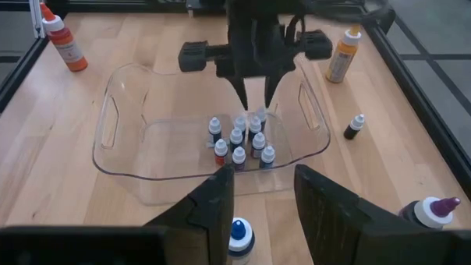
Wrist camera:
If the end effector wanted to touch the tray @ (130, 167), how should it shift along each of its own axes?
left: 16.9 cm, then down: 10.9 cm, then forward: 23.5 cm
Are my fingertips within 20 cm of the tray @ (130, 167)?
no
